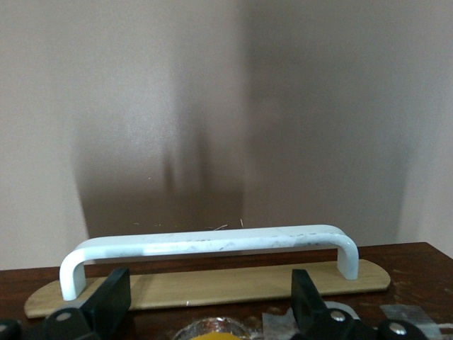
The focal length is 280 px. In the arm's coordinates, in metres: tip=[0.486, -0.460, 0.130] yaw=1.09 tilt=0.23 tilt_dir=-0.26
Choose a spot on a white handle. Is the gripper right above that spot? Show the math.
White handle: at (110, 247)
Going straight down, the gripper lands at: (211, 276)
Error right in the picture ~ -0.053 m
Error up in the picture ~ 0.028 m
Picture right, in the arm's axes = (cos(yaw), sin(yaw)) = (cos(1.09), sin(1.09)) = (0.462, 0.887)
Picture up, in the arm's axes = (-sin(yaw), cos(yaw)) = (-0.887, 0.462)
Move = error right * picture right + error up * picture up = -0.053 * (0.462, 0.887) + 0.028 * (-0.887, 0.462) = (-0.049, -0.034) m
Goal = tip + move = (0.486, -0.460) + (-0.049, -0.034) = (0.437, -0.494) m
Distance to move = sqrt((-0.049)**2 + (-0.034)**2) = 0.060 m
Lined up (within 0.02 m)? 0.060 >= 0.02, so no
